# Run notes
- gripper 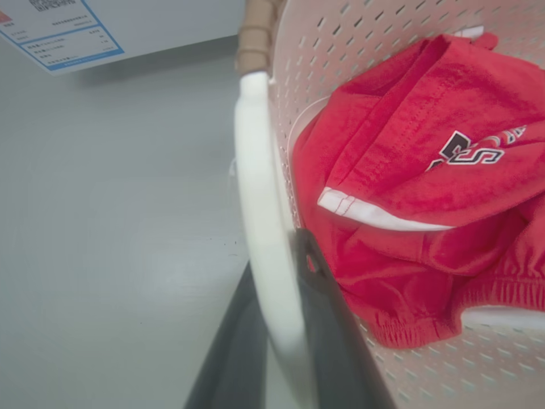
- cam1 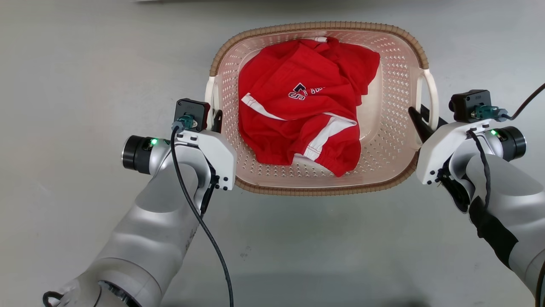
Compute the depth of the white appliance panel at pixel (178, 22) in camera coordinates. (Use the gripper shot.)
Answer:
Looks like 23.7 cm.
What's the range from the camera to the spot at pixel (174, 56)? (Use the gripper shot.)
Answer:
24.6 cm, roughly.
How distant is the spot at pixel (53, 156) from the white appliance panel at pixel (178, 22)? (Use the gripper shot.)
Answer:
Close to 15.2 cm.
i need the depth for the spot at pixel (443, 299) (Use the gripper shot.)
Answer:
Depth: 17.0 cm.
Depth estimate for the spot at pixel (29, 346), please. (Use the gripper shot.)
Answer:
Roughly 23.9 cm from the viewpoint.
